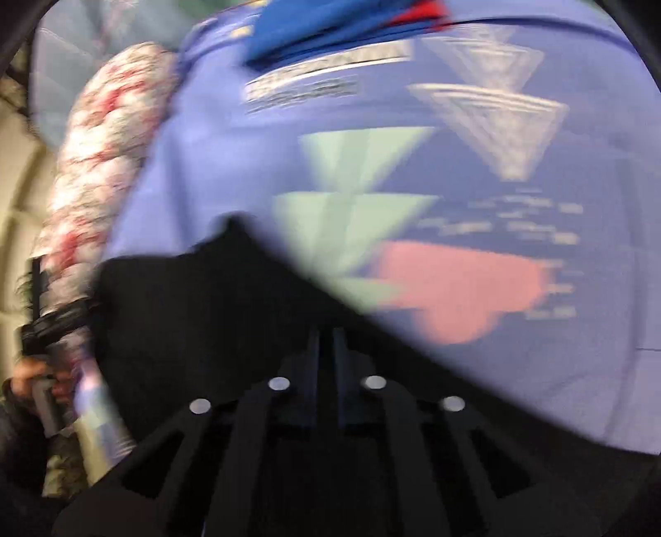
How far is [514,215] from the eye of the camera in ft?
0.366

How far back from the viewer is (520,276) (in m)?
0.105

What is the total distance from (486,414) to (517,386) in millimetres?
21

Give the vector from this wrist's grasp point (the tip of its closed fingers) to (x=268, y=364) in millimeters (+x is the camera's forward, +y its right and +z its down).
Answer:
(18, -39, 20)

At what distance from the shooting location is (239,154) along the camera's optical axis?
0.214m

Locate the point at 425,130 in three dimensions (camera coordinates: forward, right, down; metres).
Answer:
(0.141, 0.063, -0.093)

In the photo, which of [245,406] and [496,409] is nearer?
[245,406]

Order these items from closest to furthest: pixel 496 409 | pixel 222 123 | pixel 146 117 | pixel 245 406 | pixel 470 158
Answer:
1. pixel 245 406
2. pixel 496 409
3. pixel 470 158
4. pixel 222 123
5. pixel 146 117

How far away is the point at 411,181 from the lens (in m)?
0.141

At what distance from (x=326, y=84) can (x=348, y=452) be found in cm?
26.6

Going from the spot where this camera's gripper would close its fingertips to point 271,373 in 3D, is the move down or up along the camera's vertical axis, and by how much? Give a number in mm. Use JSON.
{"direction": "down", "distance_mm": 25}

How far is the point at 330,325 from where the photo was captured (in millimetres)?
141

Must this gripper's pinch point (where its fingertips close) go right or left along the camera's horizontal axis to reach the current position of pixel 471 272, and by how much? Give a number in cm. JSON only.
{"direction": "right", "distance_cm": 7.2}

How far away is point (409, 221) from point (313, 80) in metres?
0.165

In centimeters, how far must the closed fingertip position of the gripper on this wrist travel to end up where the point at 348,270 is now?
4.2

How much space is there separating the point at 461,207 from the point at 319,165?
101mm

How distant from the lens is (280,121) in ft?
0.648

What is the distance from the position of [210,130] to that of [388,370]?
0.311 m

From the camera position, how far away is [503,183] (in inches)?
4.58

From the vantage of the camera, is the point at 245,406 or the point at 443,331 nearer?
the point at 245,406

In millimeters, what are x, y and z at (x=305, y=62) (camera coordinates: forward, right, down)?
(191, -25, -209)

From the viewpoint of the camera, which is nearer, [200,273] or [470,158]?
[470,158]

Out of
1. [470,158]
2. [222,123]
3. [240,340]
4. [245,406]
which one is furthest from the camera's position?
[222,123]

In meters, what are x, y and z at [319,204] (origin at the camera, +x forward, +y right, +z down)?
(0.166, -0.007, -0.045)

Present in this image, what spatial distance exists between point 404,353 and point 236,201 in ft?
0.571

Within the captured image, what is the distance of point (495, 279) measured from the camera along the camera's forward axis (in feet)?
0.365

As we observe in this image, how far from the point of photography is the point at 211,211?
0.213 meters
